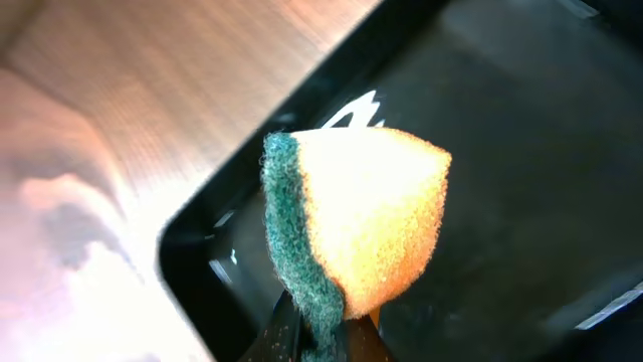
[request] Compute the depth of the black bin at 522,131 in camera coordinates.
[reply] The range from the camera to the black bin at 522,131 is 0.174 m.
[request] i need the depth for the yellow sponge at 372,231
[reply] From the viewpoint of this photo, the yellow sponge at 372,231 is 0.073 m away.
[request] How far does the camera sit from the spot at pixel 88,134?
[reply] The z-distance from the camera to the spot at pixel 88,134 is 0.269 m.
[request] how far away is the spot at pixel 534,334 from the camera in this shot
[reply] The spot at pixel 534,334 has a depth from the camera of 0.164 m.
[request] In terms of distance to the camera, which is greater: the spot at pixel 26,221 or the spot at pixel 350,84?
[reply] Of the spot at pixel 26,221 and the spot at pixel 350,84, the more distant from the viewpoint is the spot at pixel 26,221.
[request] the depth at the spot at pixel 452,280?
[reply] The depth of the spot at pixel 452,280 is 0.178 m.
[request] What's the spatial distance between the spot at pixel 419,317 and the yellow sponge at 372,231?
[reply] As the crow flies, the spot at pixel 419,317 to the yellow sponge at 372,231 is 0.133 m.
